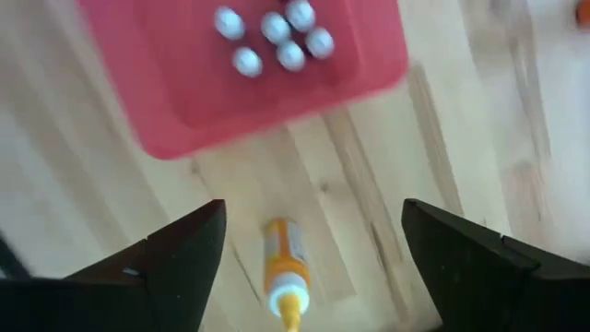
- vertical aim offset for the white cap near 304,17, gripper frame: 8.0cm up.
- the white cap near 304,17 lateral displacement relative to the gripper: 0.4cm to the left.
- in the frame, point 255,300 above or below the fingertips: Below.
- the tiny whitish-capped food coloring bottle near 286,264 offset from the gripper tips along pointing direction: 8.2cm.
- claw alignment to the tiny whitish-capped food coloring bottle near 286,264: 1.7cm to the left, 8.6cm down.
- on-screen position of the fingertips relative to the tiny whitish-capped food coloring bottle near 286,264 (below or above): Above.
